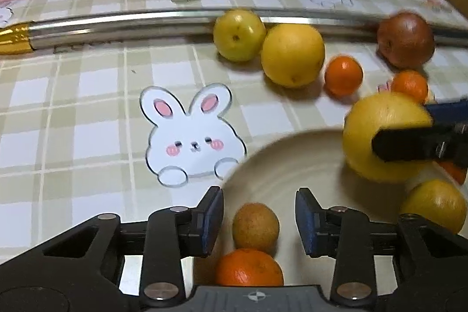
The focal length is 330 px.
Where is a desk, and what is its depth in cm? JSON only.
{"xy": [45, 119], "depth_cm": 21.7}
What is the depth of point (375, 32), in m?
0.360
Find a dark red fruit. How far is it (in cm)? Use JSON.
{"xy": [405, 40], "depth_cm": 30.8}
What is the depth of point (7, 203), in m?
0.165
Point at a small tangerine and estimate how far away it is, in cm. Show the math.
Position in the image: (344, 76)
Opposite edges: (324, 73), (362, 82)
Size in pixels = sqrt((362 - 324)^2 + (82 - 73)^2) = 39 px
Physical size ≈ 3.5 cm
Distance from the camera = focal length * physical size / size in pixels = 330 * 3.5 / 39 = 29.6 cm
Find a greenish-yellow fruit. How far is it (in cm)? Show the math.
Position in the image: (239, 36)
Opposite edges: (229, 60), (246, 9)
Size in pixels = sqrt((246 - 229)^2 + (60 - 9)^2) = 54 px
Physical size ≈ 4.8 cm
Distance from the camera = focal length * physical size / size in pixels = 330 * 4.8 / 54 = 29.3 cm
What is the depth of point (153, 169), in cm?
20.9
